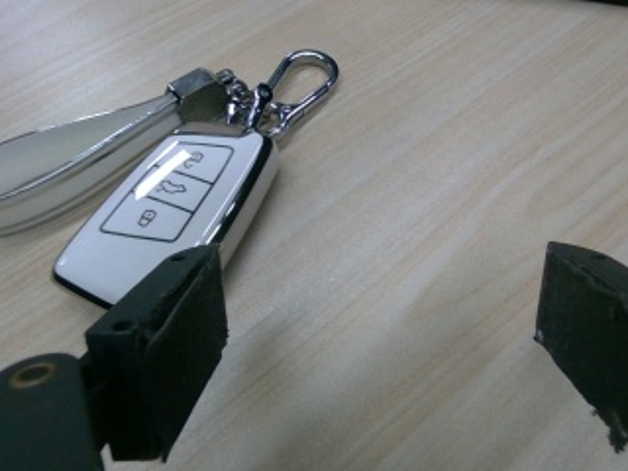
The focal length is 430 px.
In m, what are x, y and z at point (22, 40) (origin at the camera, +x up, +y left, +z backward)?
(0.079, 0.117, -0.182)

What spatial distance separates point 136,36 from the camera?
0.178 m

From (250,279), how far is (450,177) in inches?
2.82

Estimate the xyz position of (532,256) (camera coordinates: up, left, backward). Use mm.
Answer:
(-6, -66, -123)

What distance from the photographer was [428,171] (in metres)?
0.139

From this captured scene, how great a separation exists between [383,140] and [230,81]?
0.184ft

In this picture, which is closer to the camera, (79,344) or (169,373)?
(169,373)

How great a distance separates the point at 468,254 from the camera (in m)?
0.125

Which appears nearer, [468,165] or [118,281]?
[118,281]

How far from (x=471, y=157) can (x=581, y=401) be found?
0.260ft

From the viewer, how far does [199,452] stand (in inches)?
4.29

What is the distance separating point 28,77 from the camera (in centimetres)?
17.2

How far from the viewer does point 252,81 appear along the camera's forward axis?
0.532ft

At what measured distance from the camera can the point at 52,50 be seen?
17.8cm

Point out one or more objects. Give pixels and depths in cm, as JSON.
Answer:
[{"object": "white strap", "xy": [40, 171], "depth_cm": 13.7}, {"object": "white car key fob", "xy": [169, 210], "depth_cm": 12.3}, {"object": "silver clip", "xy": [301, 83], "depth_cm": 16.0}]

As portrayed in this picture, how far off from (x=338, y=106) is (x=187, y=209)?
6.6cm

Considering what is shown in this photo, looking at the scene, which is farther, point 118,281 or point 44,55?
point 44,55

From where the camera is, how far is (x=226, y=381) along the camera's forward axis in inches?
4.56
